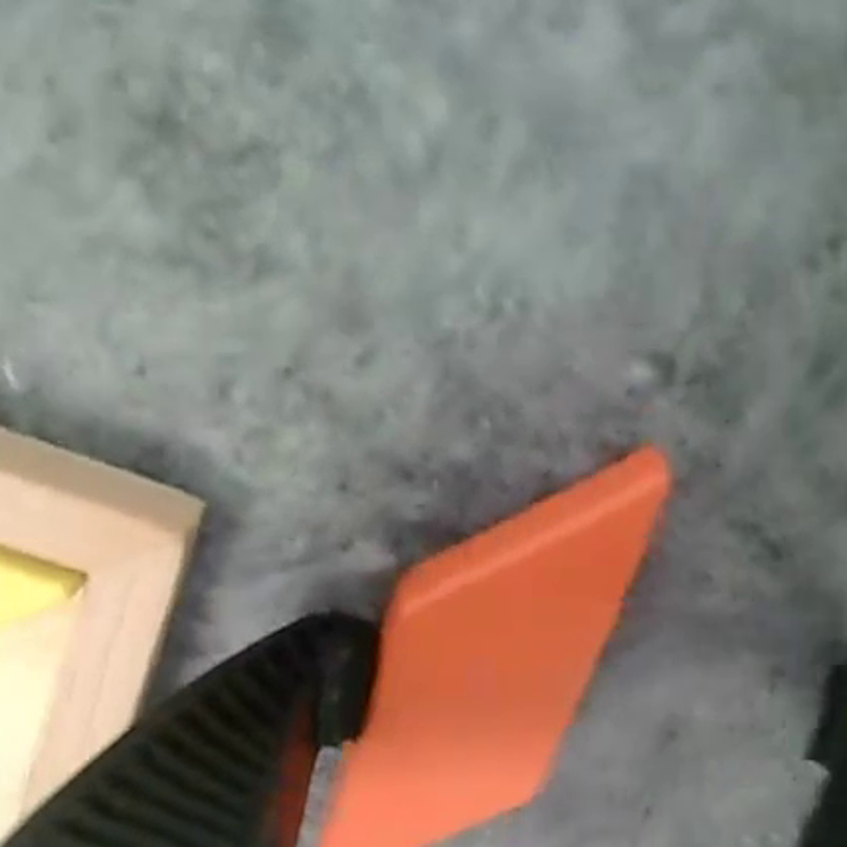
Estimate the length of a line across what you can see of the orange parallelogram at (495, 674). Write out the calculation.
Real size ≈ 2.7 cm
Edges: (385, 626), (575, 710)
Apparent size = √((575 - 385)² + (710 - 626)²) = 208 px
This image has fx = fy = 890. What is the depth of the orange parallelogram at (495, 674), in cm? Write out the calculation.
Depth = focal length × real size / apparent size = 890 × 2.7 / 208 = 11.6 cm
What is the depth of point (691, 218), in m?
0.094
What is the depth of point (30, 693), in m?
0.119
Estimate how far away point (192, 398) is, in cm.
10.3
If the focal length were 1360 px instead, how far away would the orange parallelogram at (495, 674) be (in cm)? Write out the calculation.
Depth = focal length × real size / apparent size = 1360 × 2.7 / 208 = 17.7 cm
